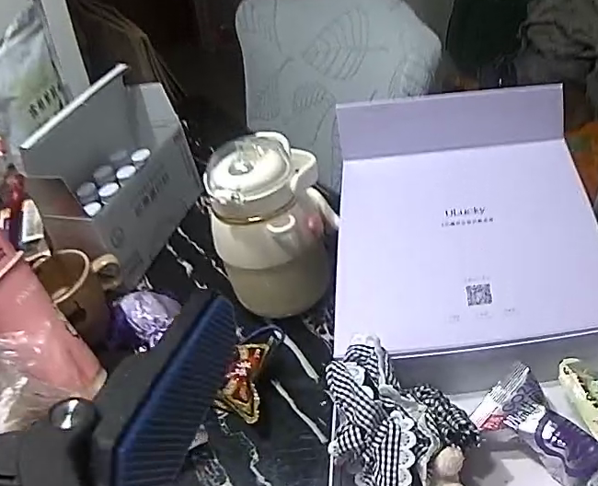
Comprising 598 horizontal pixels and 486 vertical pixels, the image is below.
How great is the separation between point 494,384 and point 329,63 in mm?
474

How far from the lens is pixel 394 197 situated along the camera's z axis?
508 millimetres

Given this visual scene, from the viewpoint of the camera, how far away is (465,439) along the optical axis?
339 millimetres

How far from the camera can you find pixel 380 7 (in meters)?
0.649

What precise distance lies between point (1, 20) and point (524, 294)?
0.886 m

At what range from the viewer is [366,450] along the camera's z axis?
13.58 inches

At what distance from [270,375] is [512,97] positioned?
0.343 metres

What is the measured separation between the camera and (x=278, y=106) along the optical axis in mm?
826

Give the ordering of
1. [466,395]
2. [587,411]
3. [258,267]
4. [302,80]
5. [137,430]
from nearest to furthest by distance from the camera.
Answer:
1. [137,430]
2. [587,411]
3. [466,395]
4. [258,267]
5. [302,80]

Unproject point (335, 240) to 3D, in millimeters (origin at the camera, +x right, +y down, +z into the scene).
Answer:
(33, -2, 520)

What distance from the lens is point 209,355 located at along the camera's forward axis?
0.364 feet

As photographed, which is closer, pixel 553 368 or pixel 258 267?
pixel 553 368

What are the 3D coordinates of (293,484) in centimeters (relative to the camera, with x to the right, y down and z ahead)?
(-1.2, 18.5, 40.6)

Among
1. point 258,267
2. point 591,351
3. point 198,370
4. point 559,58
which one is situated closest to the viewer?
point 198,370

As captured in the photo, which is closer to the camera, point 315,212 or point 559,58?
point 315,212

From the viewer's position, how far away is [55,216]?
0.576 meters

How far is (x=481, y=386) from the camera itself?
41.7cm

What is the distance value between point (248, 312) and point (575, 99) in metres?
1.666

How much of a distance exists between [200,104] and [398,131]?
0.569 meters

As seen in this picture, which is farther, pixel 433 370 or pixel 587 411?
pixel 433 370

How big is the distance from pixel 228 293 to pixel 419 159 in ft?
0.786

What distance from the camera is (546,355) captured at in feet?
1.278

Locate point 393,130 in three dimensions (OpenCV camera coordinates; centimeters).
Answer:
(9.1, -10.9, 53.3)
